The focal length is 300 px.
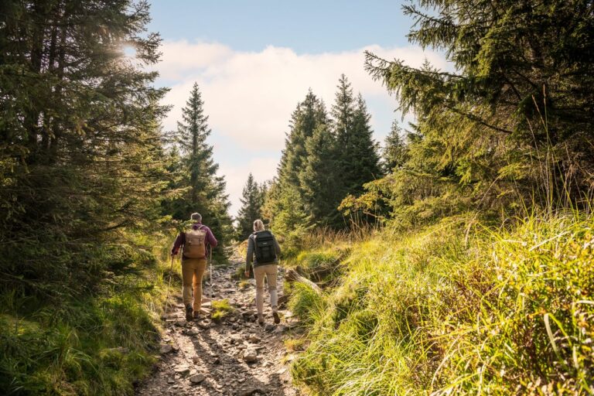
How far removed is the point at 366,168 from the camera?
28.2 meters

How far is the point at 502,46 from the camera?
433 cm

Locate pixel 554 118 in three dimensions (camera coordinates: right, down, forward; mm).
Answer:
(3478, -1072, 4109)

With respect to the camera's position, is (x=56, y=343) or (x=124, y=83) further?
(x=124, y=83)

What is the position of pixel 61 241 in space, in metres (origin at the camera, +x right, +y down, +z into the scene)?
(-3.51, 0.65, 4.52)

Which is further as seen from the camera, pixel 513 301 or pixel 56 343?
pixel 56 343

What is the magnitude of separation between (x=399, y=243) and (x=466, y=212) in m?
1.26

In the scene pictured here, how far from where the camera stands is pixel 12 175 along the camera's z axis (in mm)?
4062

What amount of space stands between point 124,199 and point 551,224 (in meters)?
6.98

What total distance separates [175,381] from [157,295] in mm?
3634

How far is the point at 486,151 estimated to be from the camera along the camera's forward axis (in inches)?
215

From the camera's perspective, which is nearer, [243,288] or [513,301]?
[513,301]

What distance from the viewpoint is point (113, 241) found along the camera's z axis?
6066 millimetres

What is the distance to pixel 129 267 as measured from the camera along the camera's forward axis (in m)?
6.38

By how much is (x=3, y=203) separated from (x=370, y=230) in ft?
27.7

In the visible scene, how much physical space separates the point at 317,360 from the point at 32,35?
21.7 ft

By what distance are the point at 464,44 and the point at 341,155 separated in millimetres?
24722

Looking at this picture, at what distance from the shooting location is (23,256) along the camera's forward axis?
4.17 m

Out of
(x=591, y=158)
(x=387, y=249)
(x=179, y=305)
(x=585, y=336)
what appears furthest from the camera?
(x=179, y=305)

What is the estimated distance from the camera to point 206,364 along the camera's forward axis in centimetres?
534

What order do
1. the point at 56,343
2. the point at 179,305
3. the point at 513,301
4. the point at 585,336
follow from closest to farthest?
1. the point at 585,336
2. the point at 513,301
3. the point at 56,343
4. the point at 179,305

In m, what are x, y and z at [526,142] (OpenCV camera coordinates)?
(3.46, -0.83, 4.59)

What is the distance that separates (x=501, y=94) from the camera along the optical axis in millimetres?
4941
